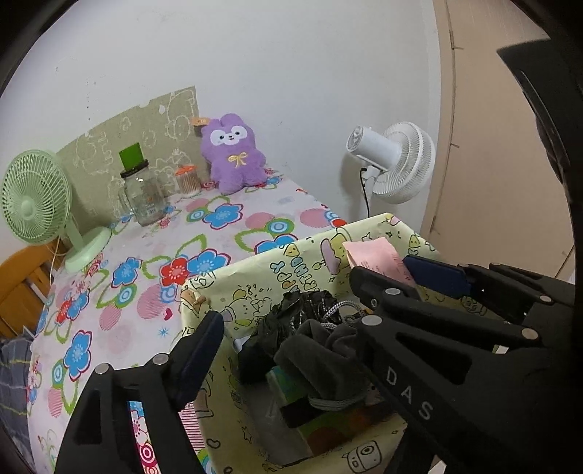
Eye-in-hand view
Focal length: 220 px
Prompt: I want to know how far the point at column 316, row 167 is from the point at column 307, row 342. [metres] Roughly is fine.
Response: Approximately 0.71 m

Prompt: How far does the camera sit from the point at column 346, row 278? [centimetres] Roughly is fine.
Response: Approximately 21 cm

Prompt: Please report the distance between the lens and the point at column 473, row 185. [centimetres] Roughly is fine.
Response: Approximately 76 cm

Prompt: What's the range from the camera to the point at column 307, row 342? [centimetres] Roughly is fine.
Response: Approximately 11 cm

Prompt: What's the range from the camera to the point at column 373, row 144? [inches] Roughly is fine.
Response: Approximately 22 in

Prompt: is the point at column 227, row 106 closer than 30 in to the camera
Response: Yes

